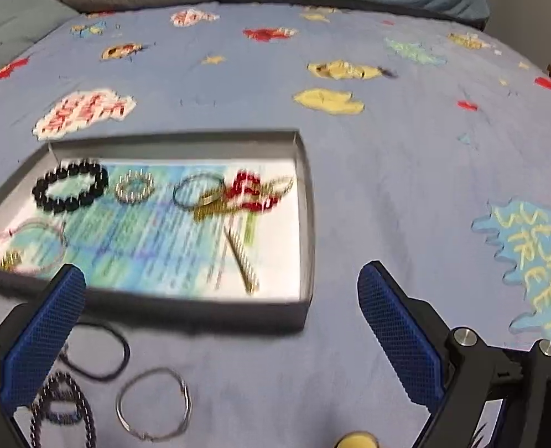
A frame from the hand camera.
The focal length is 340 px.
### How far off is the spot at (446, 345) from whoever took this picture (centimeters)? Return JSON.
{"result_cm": 7.4}

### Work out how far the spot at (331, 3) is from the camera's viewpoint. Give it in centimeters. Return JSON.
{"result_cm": 96.1}

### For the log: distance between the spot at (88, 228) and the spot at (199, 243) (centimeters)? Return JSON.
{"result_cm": 10.6}

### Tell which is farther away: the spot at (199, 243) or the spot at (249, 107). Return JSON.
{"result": "spot at (249, 107)"}

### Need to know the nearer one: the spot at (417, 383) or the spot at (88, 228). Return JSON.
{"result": "spot at (417, 383)"}

